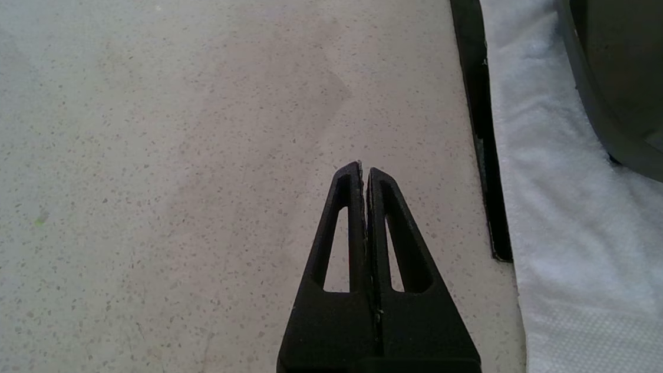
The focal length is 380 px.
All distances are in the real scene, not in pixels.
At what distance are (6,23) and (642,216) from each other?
0.644m

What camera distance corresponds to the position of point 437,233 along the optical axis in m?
0.306

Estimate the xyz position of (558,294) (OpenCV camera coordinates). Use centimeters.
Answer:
(17.3, 8.2, 29.3)

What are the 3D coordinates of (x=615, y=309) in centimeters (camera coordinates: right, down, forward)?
(21.4, 9.3, 28.9)

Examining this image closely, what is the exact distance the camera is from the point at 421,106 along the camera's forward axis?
1.237ft

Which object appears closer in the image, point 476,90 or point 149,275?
point 149,275

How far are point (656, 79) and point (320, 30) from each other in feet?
0.982

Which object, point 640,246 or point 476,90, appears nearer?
point 640,246

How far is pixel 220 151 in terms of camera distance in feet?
1.084

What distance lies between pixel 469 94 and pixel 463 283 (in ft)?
0.653

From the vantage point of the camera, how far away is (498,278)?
0.296 metres

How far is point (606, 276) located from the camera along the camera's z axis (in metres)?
0.301

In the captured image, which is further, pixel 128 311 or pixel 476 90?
pixel 476 90

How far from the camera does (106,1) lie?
1.400 ft

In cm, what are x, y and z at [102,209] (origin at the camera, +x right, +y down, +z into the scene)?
(-18.0, 1.8, 29.6)

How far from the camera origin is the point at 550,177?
13.40 inches

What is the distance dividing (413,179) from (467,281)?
0.094 meters

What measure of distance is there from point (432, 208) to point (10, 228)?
330 mm

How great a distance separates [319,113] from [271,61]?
83 millimetres

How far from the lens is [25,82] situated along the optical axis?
0.359m

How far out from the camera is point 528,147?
0.356 metres
